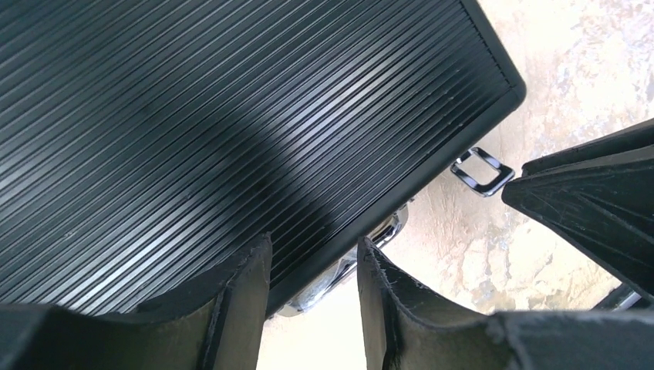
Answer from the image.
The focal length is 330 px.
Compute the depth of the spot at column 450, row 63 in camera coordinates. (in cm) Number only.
17.9

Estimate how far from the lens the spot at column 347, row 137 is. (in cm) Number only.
17.1

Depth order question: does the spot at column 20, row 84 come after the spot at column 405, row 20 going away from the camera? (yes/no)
No.

